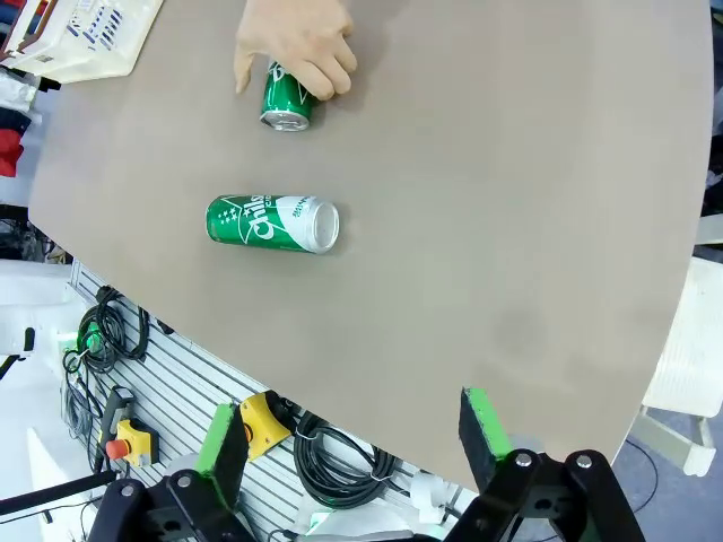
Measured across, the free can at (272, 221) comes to 5.0 cm.
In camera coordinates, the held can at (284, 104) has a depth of 36.2 cm.
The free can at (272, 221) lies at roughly 35.9 cm from the camera.
